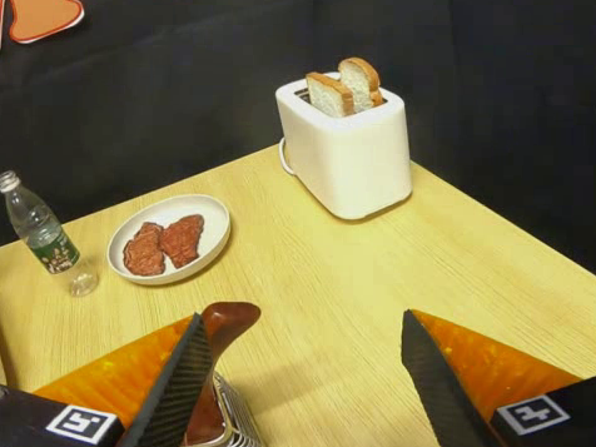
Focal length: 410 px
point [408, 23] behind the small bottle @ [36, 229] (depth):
13.2in.
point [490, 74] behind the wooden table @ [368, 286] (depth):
12.8in.
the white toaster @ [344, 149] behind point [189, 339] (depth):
13.0in.
